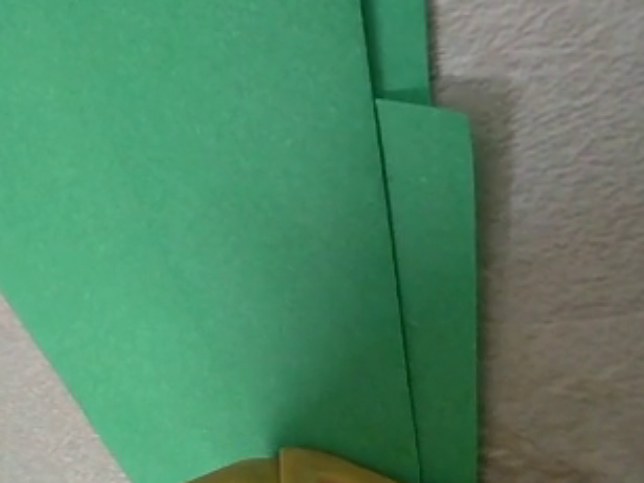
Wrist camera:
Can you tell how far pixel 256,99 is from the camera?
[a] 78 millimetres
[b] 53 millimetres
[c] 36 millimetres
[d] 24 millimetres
a
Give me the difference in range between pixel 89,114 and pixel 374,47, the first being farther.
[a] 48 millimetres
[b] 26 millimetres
b
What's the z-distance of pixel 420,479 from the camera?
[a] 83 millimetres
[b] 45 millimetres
a
